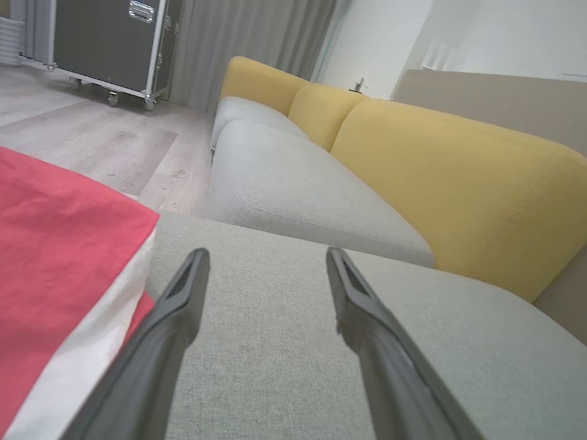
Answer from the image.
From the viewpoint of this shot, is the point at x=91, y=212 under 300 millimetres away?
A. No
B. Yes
B
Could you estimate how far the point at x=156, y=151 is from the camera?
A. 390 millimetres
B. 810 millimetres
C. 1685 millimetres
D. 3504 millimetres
C
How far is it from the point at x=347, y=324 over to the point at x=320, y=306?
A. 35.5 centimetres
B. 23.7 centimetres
B
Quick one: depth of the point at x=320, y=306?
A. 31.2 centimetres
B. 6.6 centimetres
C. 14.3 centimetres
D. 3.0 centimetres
A
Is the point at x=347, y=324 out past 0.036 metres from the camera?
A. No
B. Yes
B
